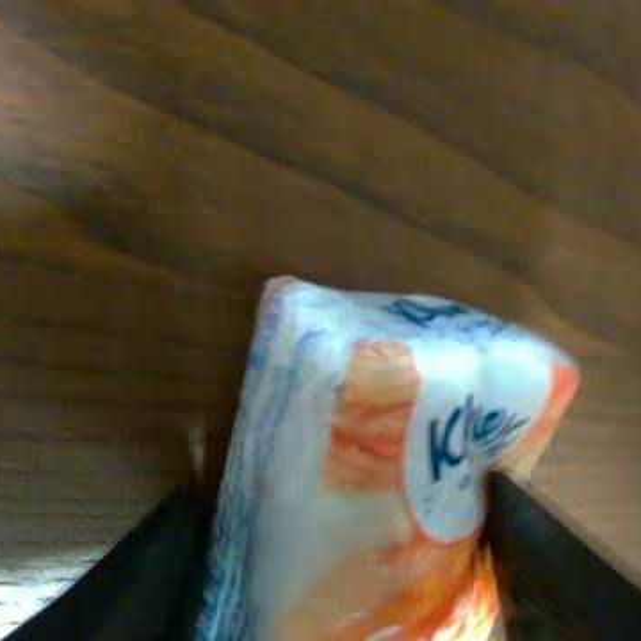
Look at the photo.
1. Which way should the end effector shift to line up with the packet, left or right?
My answer: right.
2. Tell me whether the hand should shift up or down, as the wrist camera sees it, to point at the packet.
Go up.
